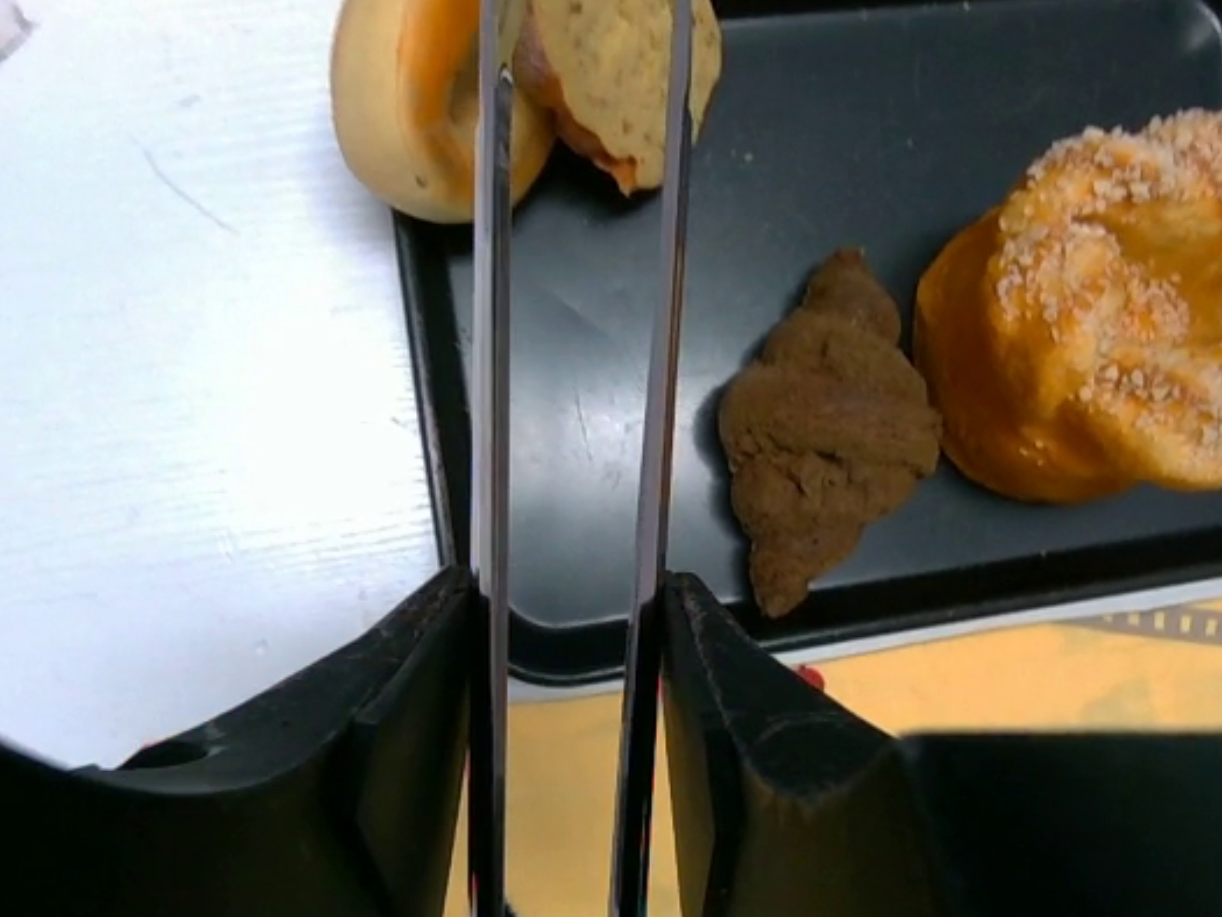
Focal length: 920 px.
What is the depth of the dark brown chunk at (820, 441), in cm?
29.3
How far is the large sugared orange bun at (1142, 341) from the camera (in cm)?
26.7
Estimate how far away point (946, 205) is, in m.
0.338
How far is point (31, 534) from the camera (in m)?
0.299
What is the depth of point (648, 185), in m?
0.300
